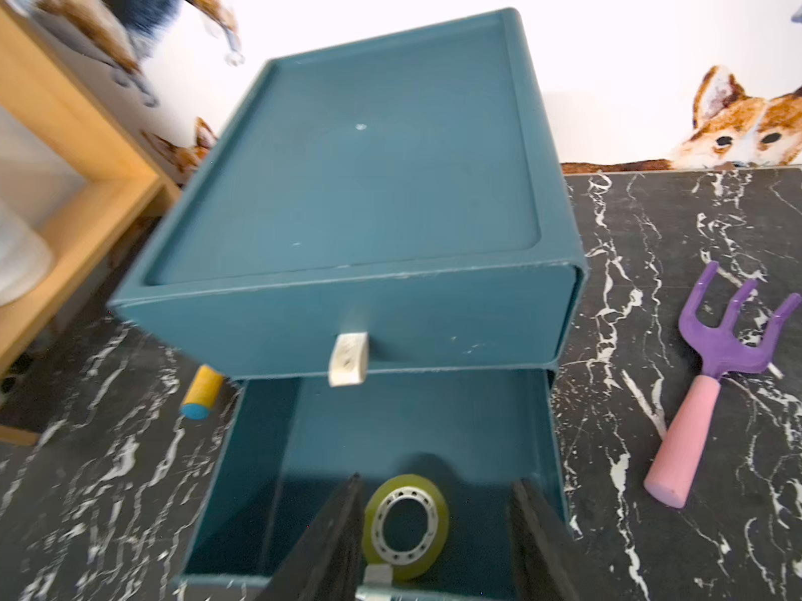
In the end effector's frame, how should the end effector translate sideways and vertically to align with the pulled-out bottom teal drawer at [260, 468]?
left 11.9 cm, down 10.5 cm

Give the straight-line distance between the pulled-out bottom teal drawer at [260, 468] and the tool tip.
18.5 cm

